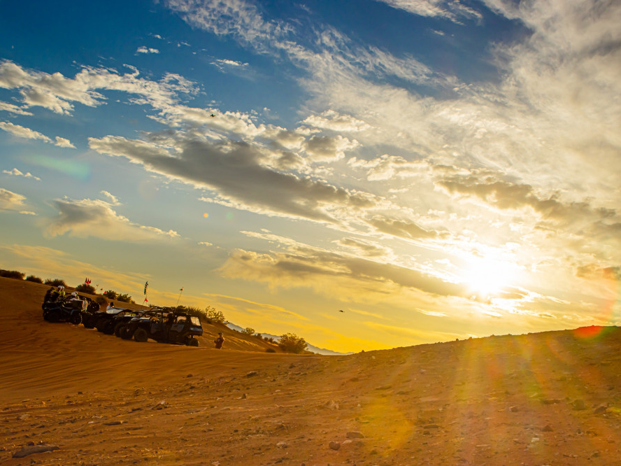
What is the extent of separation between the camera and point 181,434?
814 cm

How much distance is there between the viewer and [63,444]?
775 cm

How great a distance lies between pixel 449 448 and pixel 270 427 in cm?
299

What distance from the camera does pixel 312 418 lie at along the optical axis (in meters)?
8.75

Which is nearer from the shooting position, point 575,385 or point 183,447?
point 183,447

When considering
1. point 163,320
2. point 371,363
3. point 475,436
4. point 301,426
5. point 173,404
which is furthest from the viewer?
point 163,320

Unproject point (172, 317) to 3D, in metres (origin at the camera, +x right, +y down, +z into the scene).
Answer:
(-7.50, 4.59, 27.43)

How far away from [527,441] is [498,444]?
36 cm

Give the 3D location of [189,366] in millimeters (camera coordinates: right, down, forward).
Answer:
(-4140, 4608, 17336)

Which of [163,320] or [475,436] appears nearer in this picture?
[475,436]

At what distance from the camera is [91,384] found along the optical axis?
1472cm

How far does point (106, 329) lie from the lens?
28.5m

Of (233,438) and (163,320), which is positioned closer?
(233,438)

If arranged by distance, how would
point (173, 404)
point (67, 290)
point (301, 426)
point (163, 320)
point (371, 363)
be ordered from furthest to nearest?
point (67, 290) > point (163, 320) > point (371, 363) > point (173, 404) > point (301, 426)

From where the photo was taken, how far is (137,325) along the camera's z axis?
2712cm

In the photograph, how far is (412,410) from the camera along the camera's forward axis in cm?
874

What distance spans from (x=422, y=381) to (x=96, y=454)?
650 centimetres

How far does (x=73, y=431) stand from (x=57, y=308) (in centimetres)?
2432

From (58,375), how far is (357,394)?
1127cm

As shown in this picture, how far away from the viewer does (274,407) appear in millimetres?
9779

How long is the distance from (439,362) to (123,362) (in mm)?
12657

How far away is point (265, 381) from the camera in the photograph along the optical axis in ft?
42.6

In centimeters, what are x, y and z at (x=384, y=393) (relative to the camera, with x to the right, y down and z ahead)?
(154, 331, 1037)
